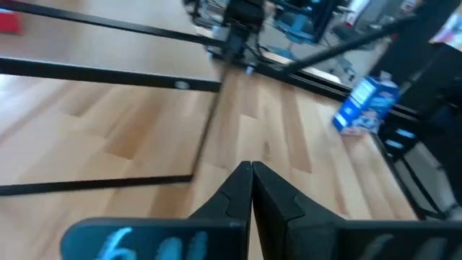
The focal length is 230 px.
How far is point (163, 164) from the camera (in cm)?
30.5
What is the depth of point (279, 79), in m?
0.611
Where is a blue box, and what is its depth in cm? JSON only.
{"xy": [368, 104], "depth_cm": 45.5}
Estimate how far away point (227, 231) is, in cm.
3.5
